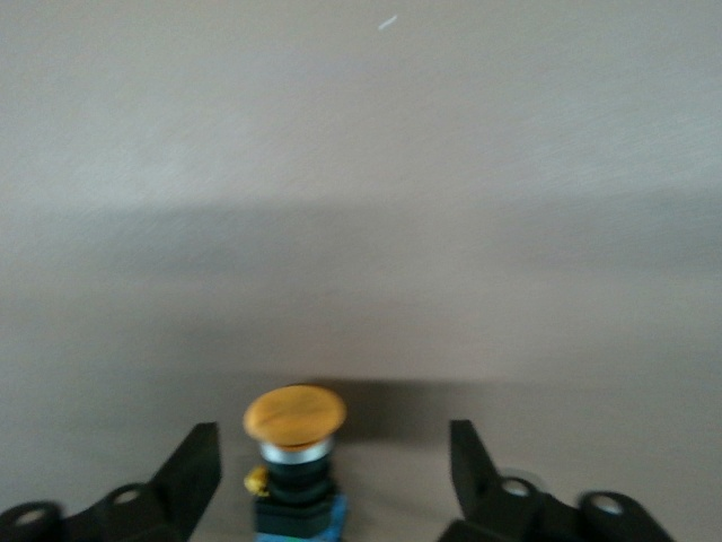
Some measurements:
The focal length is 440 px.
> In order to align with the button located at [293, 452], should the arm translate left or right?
left
